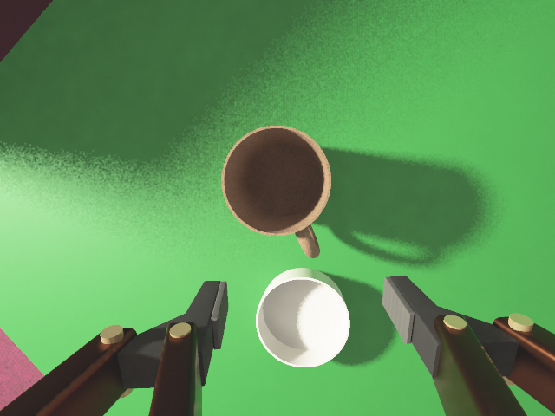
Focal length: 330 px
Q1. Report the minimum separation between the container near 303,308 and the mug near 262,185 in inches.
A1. 1.0

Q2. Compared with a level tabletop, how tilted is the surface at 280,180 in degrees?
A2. 0

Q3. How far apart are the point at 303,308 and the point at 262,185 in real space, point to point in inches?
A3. 4.8

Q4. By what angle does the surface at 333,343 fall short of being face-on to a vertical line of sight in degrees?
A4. 87

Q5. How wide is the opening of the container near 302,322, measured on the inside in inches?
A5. 3.0

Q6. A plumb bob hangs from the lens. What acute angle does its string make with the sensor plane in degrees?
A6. 82

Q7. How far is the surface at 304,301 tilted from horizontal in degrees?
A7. 0

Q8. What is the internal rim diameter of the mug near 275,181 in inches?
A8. 2.7

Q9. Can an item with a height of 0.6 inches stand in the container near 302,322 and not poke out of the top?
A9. Yes.

